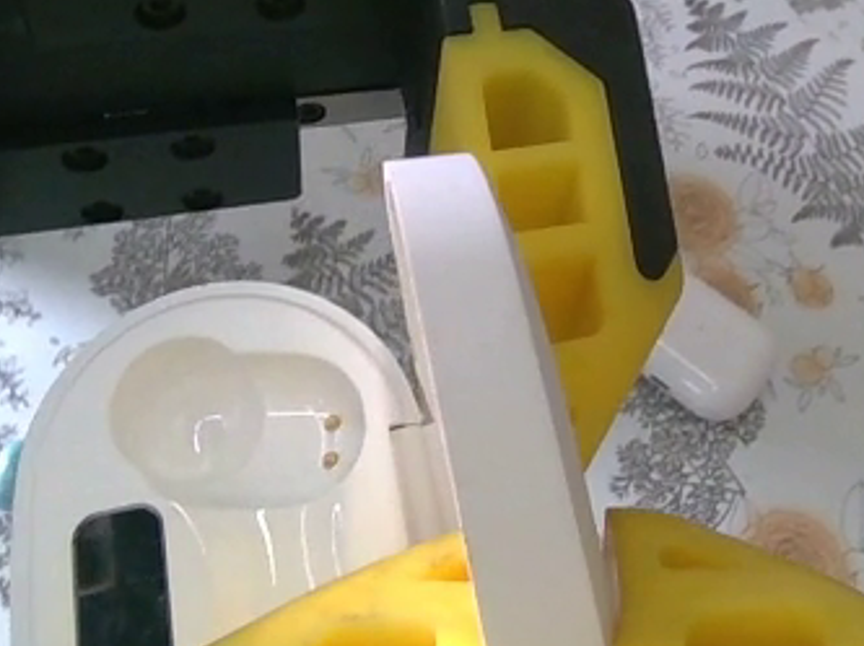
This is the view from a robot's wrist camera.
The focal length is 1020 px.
Question: If this photo were printed on thin paper, held up to a light and viewed from the back, on which side would the earbud seen at column 709, row 351 be: right or left?
Answer: left

Question: The earbud seen at column 709, row 351 never gets reached by a sideways scan starting at the image centre if the scan goes which way, left or right?
Answer: left

